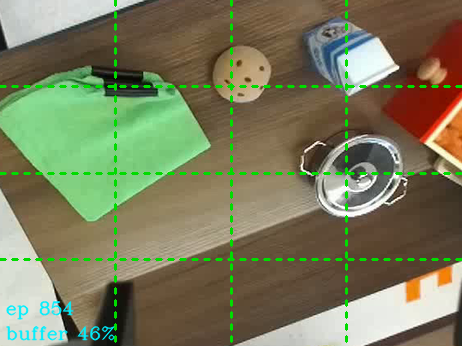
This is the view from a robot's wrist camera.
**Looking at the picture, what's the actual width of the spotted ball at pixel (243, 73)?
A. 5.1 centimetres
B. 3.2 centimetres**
A

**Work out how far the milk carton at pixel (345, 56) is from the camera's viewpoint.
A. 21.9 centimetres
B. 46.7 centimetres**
B

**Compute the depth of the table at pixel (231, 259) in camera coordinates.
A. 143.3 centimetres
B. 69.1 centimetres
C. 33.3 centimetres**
B

